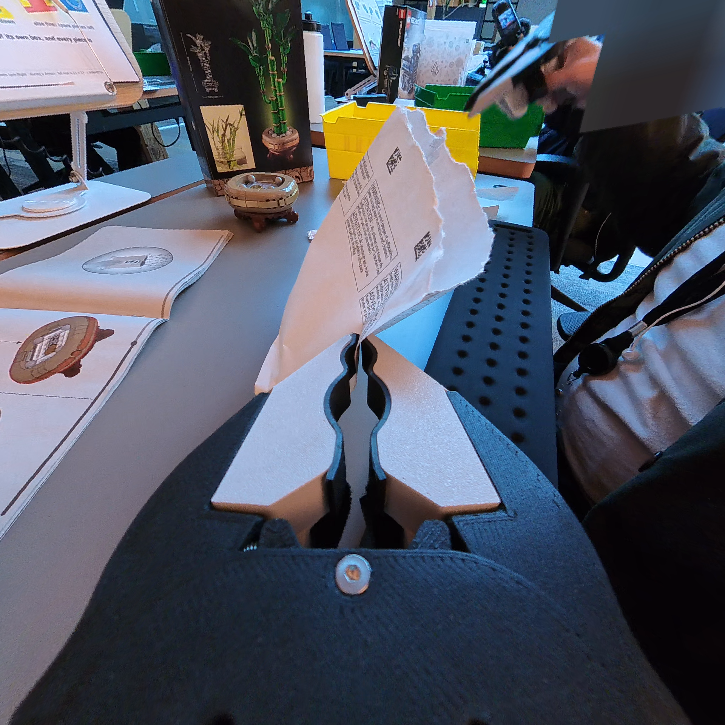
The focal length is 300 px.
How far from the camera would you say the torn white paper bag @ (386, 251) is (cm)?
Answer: 13.3 cm
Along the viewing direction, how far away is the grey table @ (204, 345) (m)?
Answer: 0.275 m
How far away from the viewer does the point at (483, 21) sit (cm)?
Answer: 402.5 cm
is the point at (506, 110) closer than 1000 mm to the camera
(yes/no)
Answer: yes
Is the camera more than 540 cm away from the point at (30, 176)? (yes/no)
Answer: no
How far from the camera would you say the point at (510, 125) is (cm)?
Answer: 75.9 cm
